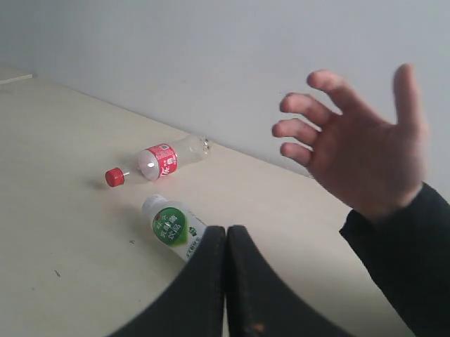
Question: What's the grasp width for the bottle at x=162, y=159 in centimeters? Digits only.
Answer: 5.7

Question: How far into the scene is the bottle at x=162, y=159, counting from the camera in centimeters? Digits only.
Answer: 63.2

